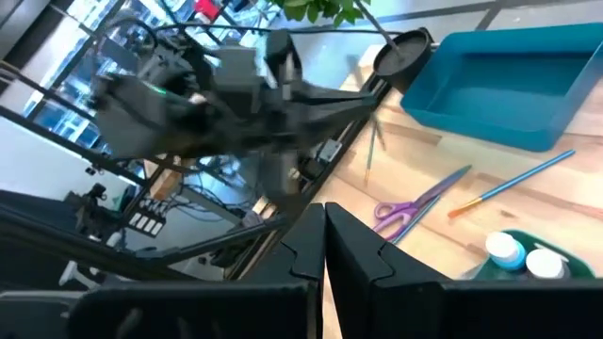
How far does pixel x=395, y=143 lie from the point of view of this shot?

Approximately 0.639 m.

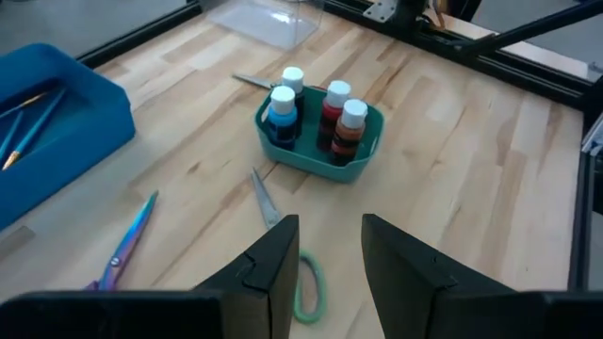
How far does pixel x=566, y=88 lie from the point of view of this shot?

Approximately 0.545 m.

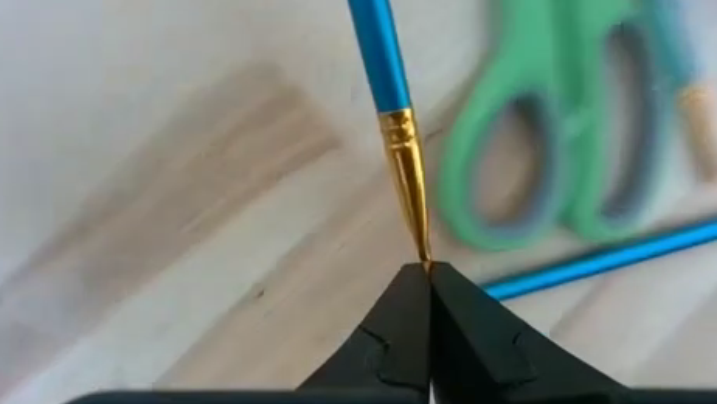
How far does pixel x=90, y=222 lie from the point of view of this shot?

Approximately 0.117 m.

